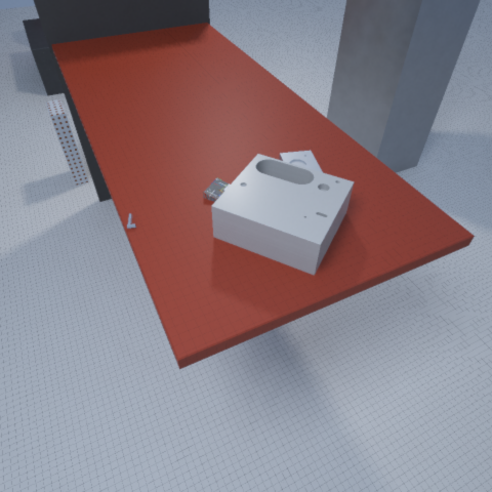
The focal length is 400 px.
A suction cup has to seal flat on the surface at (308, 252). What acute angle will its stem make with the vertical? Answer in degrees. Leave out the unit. 90
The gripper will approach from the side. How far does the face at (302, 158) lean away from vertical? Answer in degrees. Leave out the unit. 86
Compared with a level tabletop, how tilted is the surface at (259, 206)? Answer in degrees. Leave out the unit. 0
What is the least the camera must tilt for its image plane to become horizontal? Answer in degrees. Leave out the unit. 44
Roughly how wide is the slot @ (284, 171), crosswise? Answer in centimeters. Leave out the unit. 5.0
